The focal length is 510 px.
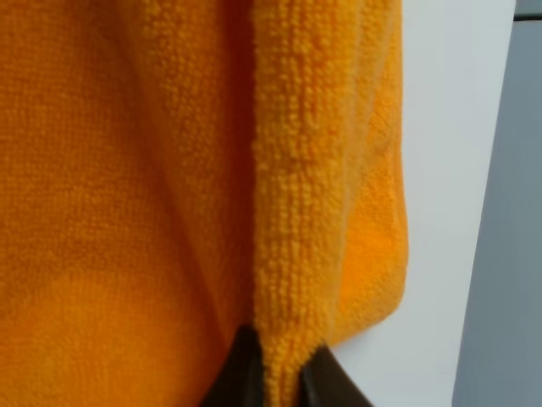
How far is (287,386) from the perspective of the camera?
0.089 m

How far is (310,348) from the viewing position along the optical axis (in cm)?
9.9

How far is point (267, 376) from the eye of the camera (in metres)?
0.091

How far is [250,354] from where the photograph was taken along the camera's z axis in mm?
97

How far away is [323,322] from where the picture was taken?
0.336 feet

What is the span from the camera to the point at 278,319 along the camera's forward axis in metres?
0.100

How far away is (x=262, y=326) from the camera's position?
3.98 inches
